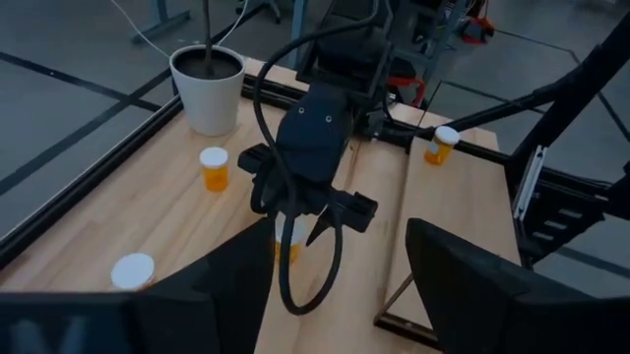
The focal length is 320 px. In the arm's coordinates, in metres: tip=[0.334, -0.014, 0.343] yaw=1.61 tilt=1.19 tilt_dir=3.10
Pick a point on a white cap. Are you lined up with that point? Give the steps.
White cap: pixel (132, 271)
Where the gripper would land if it went straight down: below the image
Offset right in the image ≈ -0.179 m
Offset up in the image ≈ 0.133 m
Image right, in the arm's axes = (cos(yaw), sin(yaw)) = (cos(1.61), sin(1.61)) = (-0.039, 0.999)
Image up, in the arm's axes = (-sin(yaw), cos(yaw)) = (-0.999, -0.039)
Move = offset right * image right + offset up * image up = -0.179 * (-0.039, 0.999) + 0.133 * (-0.999, -0.039) = (-0.126, -0.184) m
New position = tip + move = (0.334, -0.014) + (-0.126, -0.184) = (0.208, -0.198) m
Length of the move = sqrt((-0.126)^2 + (-0.184)^2) = 0.223 m
Lined up (within 0.02 m)? 0.223 >= 0.02, so no
